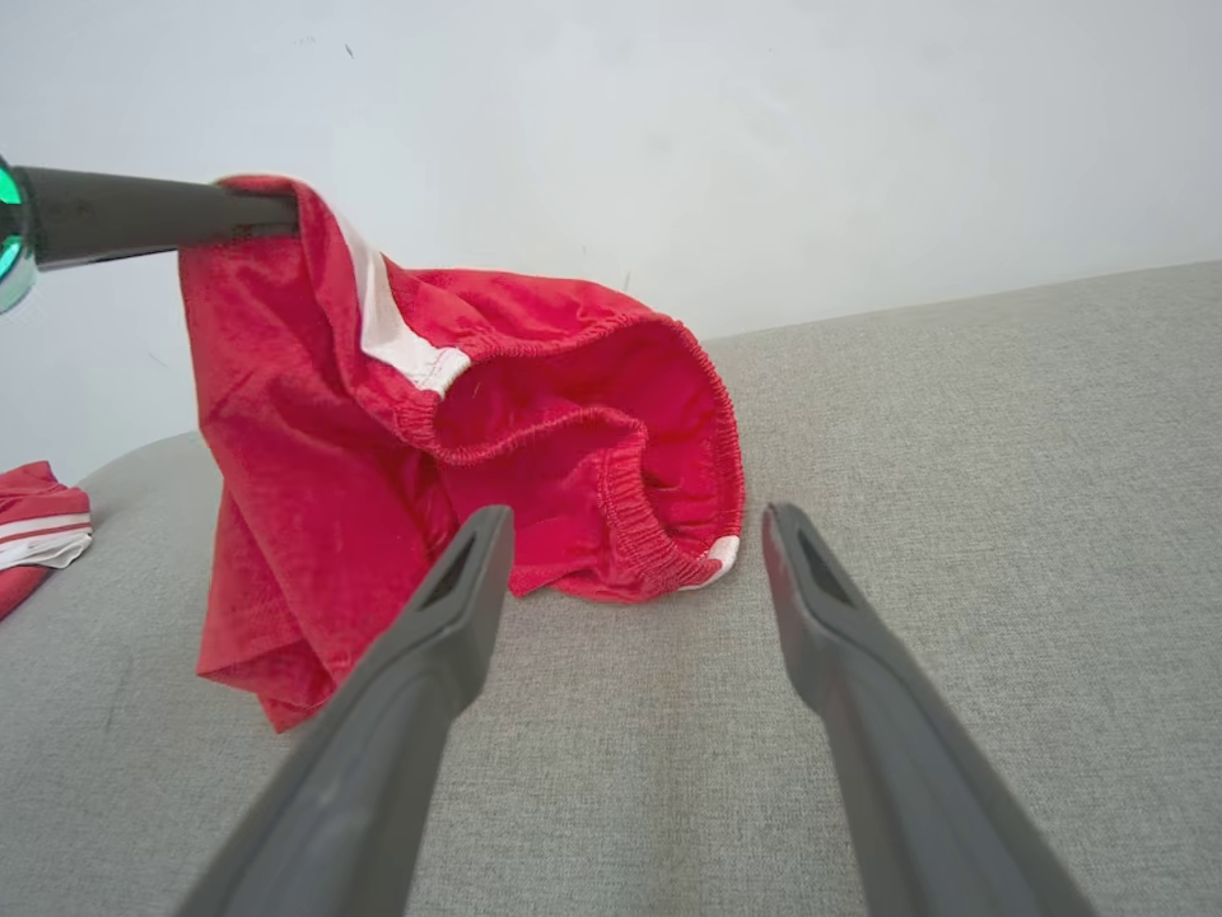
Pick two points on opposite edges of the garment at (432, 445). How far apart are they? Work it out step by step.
Actual span: about 18.4 cm
Edge pixels: (214, 456), (735, 431)
Apparent span = sqrt((735 - 214)^2 + (456 - 431)^2) = 522 px
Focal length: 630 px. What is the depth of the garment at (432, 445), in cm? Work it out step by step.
Depth = focal length * actual span / apparent span = 630 * 18.4 / 522 = 22.2 cm
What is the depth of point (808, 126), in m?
0.514
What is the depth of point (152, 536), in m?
0.384
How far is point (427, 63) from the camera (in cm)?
51.2
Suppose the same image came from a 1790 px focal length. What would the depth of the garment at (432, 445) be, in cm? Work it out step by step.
Depth = focal length * actual span / apparent span = 1790 * 18.4 / 522 = 63.1 cm
